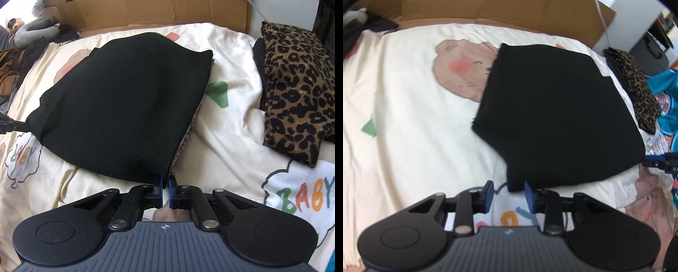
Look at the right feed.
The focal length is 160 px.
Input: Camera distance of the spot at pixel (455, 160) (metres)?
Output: Roughly 0.181 m from the viewpoint.
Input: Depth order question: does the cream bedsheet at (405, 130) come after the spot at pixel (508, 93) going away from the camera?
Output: no
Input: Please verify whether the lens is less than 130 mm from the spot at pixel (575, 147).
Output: no
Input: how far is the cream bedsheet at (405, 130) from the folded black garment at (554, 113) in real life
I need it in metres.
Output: Straight line: 0.217 m.
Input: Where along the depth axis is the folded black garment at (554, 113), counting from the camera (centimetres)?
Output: 22.1 cm from the camera.
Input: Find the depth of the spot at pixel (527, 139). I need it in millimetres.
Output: It's 200 mm away.
